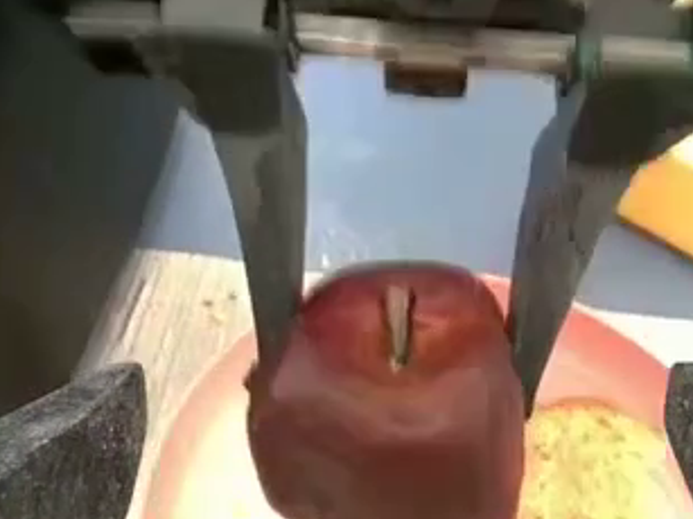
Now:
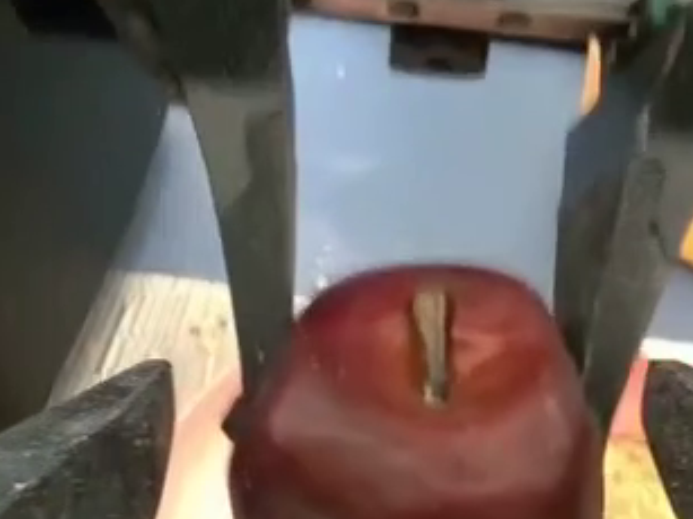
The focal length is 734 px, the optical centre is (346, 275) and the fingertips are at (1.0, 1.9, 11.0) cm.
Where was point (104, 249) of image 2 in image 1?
[129, 231]
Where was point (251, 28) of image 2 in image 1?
[260, 89]
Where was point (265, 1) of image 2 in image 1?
[269, 70]
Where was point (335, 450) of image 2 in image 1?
[320, 403]
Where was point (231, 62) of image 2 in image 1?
[245, 115]
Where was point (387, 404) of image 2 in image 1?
[360, 370]
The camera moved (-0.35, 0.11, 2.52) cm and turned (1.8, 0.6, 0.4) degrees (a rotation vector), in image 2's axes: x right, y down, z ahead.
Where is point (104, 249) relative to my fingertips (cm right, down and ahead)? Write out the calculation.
In image 1: (129, 231)
Lens distortion: small, but the shift is too small to rely on once the turn is undone
Depth ≈ 25.6 cm
Right of the camera = (x − centre x) × depth / focal length = (104 − 346) × 25.6 / 734 = -8.4 cm
Down from the camera = (y − centre y) × depth / focal length = (249 − 275) × 25.6 / 734 = -0.9 cm
Offset = (right, down, depth) − fingertips = (-8.4, -0.9, 25.6) − (1.0, 1.9, 11.0) = (-9.4, -2.8, 14.6) cm
Between the fingers? no
